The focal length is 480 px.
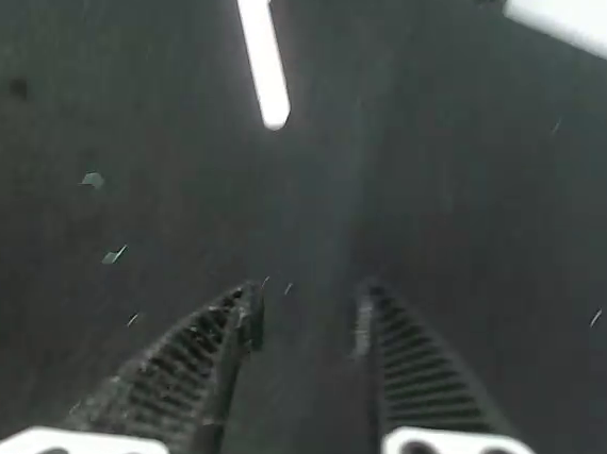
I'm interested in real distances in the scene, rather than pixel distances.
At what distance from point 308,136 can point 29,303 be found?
0.142 metres

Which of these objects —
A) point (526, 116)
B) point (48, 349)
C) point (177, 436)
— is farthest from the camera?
point (526, 116)

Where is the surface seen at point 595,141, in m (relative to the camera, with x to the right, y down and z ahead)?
(0.161, -0.047, 0.270)

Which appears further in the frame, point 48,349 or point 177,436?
point 48,349

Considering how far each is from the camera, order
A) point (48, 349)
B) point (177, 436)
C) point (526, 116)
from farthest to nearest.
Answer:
point (526, 116) > point (48, 349) > point (177, 436)

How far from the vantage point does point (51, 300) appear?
201 millimetres

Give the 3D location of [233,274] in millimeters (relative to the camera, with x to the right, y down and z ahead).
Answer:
(-32, 22, 219)

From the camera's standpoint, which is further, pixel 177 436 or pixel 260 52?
pixel 260 52

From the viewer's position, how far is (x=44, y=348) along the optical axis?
0.655 feet

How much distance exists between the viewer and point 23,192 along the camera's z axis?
0.202 m

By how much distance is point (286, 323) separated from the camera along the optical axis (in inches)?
8.77

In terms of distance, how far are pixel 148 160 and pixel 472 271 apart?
16.7cm

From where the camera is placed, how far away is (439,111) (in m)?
0.249

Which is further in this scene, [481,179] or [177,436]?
[481,179]

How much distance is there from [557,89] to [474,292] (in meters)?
0.121

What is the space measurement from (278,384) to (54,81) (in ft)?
0.545

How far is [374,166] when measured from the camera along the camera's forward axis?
239mm

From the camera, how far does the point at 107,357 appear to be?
0.205 meters

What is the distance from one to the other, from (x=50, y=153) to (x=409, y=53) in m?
0.177

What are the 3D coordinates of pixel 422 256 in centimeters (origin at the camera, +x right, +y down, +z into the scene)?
(5.9, 1.5, 24.2)

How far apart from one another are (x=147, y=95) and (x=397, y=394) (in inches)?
7.01

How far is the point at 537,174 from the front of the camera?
0.260 meters

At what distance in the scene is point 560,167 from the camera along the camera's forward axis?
0.264m
